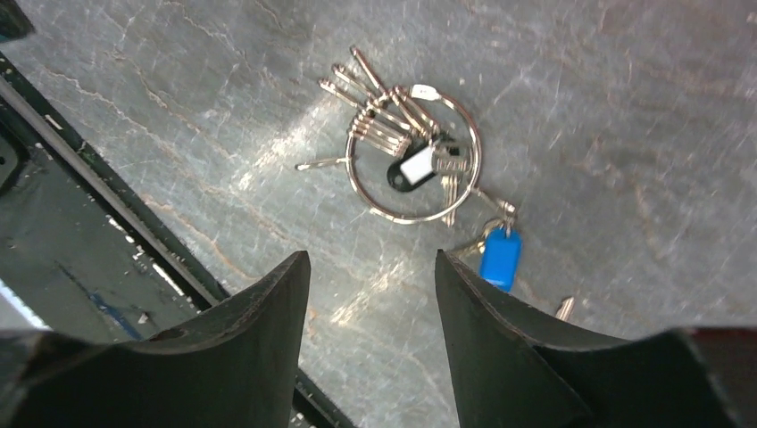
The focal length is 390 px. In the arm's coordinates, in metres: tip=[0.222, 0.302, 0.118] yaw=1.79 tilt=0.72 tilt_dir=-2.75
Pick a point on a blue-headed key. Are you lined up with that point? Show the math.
Blue-headed key: pixel (500, 258)
Where the gripper would land if lowered straight down: (396, 214)
Offset right in the image ≈ 0.066 m
Offset up in the image ≈ -0.026 m
Image right, in the arm's axes = (cos(yaw), sin(yaw)) = (cos(1.79), sin(1.79)) = (-0.217, 0.976)
Image up, in the arm's axes = (-sin(yaw), cos(yaw)) = (-0.976, -0.217)
Move = offset right × image right + offset up × image up = 0.066 × (-0.217, 0.976) + (-0.026) × (-0.976, -0.217) = (0.011, 0.070) m
New position = tip + move = (0.222, 0.302) + (0.011, 0.070) = (0.233, 0.372) m
Length of the move = √(0.011² + 0.070²) = 0.071 m
Lined up (within 0.02 m)? 0.071 ≥ 0.02, so no
